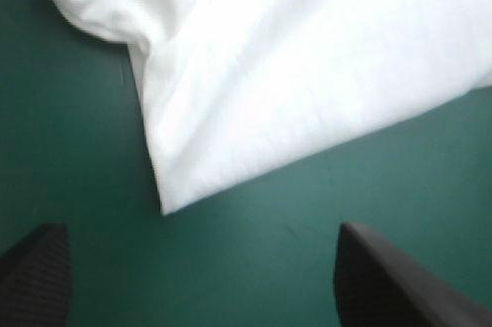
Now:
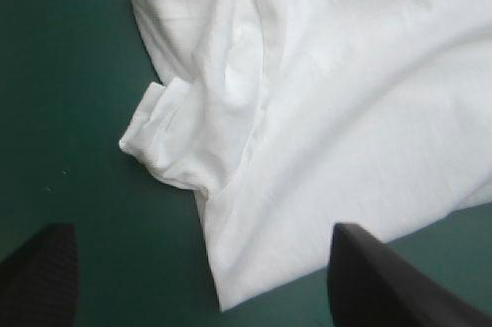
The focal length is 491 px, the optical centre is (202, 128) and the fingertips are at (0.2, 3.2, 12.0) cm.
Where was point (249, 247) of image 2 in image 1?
[205, 127]
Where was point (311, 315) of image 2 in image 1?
[280, 219]
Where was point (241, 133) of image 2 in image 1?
out of view
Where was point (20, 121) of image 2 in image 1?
out of view
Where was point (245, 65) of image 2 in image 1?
out of view
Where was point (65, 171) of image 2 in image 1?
out of view
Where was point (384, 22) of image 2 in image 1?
out of view
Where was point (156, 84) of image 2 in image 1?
out of view
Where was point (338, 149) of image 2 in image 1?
out of view
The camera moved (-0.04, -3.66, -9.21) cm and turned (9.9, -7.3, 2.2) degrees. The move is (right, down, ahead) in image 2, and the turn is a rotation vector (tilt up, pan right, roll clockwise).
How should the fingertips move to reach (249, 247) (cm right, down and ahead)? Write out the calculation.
Match in image 1: (205, 127)
Lens distortion: small
Corrected for the turn = (205, 127) rotated by (-9.9, 7.3, -2.2) degrees = (270, 212)
Shift in y = 212 - 247 = -35 px
Pixels from centre = 212 - 128 = 84 px
Depth = (focal length × move down - pixels from centre × move ahead) / shift = (491 × (-3.66) - 84 × (-9.21)) / (-35) = (-1797.06 - (-773.64)) / (-35) = -1023.42 / (-35) = 29.2 cm
Right of the camera = (x - centre x) × depth / focal length = (249 - 202) × 29.2 / 491 = 2.8 cm
Down from the camera = (y - centre y) × depth / focal length = (247 - 128) × 29.2 / 491 = 7.1 cm
From the fingertips = (right, down, depth) - fingertips = (2.8, 7.1, 29.2) - (0.2, 3.2, 12.0) = (2.6, 3.9, 17.2) cm
If I closed now, would that point be between the fingertips? no
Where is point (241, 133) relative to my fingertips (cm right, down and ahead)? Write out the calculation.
Match in image 1: out of view, so can't triangulate
Depth by eye ≈ 29.1 cm
Right of the camera = (x - centre x) × depth / focal length = (241 - 202) × 29.1 / 491 = 2.3 cm
Down from the camera = (y - centre y) × depth / focal length = (133 - 128) × 29.1 / 491 = 0.3 cm
From the fingertips = (right, down, depth) - fingertips = (2.3, 0.3, 29.1) - (0.2, 3.2, 12.0) = (2.1, -2.9, 17.1) cm
If I closed now, would that point be between the fingertips? no
